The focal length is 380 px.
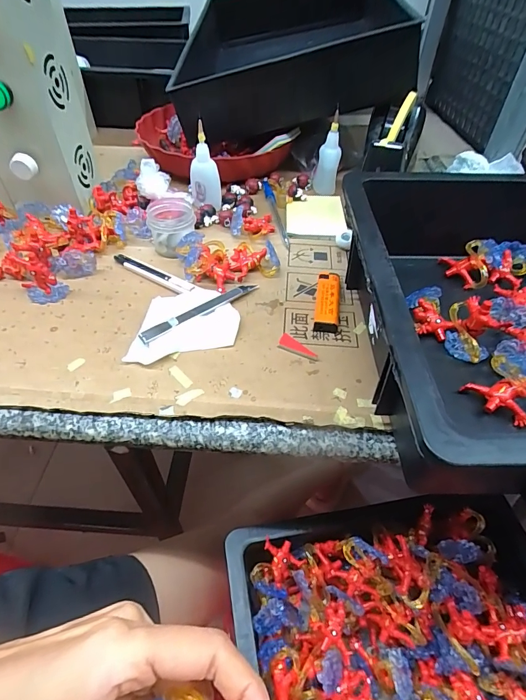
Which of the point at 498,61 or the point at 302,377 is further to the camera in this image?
the point at 498,61

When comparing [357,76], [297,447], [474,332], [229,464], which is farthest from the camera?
[229,464]

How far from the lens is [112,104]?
2.378ft

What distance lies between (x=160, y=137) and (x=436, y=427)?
0.649 meters

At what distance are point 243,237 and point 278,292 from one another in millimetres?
115

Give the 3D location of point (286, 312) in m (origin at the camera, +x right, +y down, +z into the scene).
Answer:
(0.024, -0.038, 0.386)

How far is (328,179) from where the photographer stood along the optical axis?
55.2 centimetres

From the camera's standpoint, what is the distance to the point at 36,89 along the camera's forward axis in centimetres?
41.2

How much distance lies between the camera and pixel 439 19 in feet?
2.429

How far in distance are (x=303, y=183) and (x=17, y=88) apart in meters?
0.360

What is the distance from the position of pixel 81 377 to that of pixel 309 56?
47.9 centimetres

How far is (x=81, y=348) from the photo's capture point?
0.348m

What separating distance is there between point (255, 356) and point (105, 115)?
2.259ft

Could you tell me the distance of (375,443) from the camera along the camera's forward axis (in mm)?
300

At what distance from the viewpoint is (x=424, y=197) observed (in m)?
0.404

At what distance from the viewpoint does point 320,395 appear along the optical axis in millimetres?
317

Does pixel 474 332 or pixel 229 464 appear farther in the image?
pixel 229 464

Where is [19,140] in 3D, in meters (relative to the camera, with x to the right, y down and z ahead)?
(-0.282, -0.244, 0.443)

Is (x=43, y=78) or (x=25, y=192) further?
(x=25, y=192)

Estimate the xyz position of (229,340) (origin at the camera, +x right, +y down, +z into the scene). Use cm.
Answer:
(-3.1, -0.8, 35.3)

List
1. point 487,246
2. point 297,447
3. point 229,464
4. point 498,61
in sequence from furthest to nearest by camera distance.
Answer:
point 229,464
point 498,61
point 487,246
point 297,447

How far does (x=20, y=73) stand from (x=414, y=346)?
47.9cm

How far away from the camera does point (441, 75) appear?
0.806 meters
